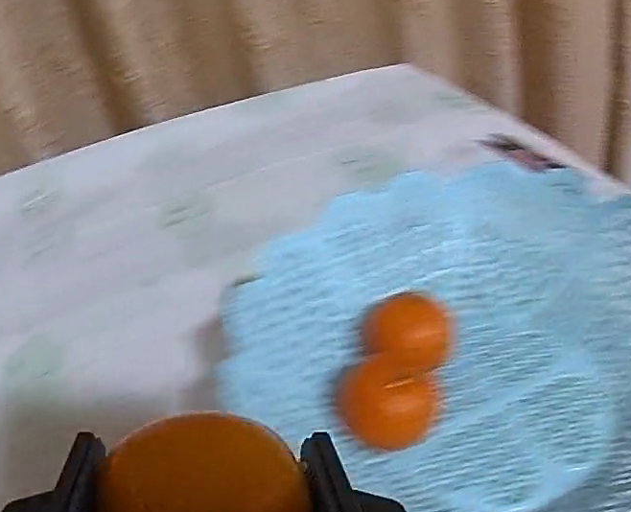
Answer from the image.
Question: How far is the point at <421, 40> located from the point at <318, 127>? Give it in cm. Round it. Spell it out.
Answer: Forty centimetres.

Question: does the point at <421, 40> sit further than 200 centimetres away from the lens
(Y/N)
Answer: N.

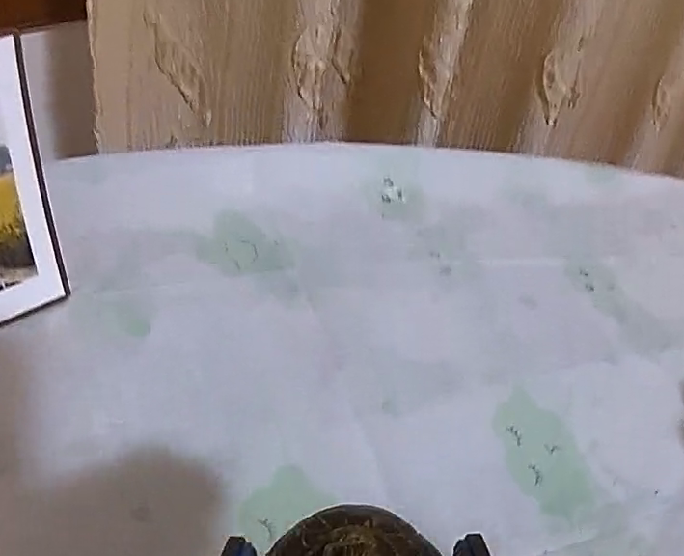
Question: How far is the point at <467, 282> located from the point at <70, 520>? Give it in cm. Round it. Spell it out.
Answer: Twenty-five centimetres.

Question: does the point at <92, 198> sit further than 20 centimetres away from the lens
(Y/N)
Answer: Y.

